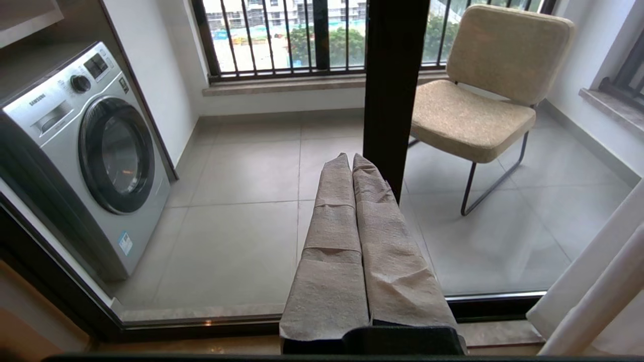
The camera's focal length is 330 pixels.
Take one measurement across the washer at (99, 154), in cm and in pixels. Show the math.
Real size ≈ 79.9 cm
Edge pixels: (38, 54), (149, 236)
Size in the image = √((149 − 38)² + (236 − 54)²) = 213 px
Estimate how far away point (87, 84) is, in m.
1.14
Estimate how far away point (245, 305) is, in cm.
130.0
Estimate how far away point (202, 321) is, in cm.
121.3
